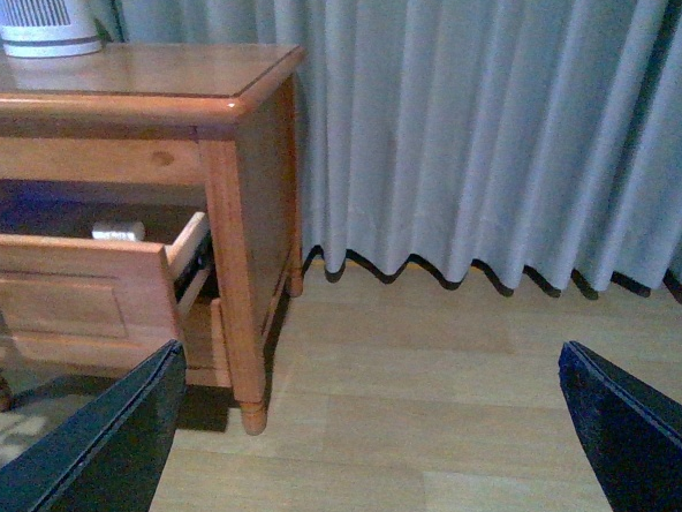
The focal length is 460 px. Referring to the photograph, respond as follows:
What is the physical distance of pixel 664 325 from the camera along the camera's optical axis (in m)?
0.947

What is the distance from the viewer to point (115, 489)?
0.074 meters

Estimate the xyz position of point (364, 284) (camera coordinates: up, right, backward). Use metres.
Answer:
(-0.065, 0.055, -1.071)

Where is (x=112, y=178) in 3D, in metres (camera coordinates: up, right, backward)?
(0.083, -0.243, -0.481)

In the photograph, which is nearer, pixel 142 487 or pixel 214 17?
pixel 142 487

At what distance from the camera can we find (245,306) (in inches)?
21.84

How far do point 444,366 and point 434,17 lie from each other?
61.3 cm

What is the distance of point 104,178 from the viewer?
0.482m

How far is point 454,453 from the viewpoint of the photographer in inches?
27.12

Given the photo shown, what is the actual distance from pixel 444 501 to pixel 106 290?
512 mm

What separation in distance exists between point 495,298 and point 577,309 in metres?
0.171

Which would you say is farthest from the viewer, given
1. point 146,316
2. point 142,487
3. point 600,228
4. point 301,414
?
point 600,228

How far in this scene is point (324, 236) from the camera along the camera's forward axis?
1.041 m

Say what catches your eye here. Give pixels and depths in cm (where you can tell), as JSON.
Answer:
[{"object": "medicine bottle", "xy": [118, 231]}, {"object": "grey curtain", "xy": [482, 123], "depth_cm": 85.9}, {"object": "nightstand", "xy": [148, 72]}]

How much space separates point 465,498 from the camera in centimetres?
62.7

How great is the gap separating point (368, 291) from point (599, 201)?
51.1 centimetres

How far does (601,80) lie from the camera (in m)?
0.804
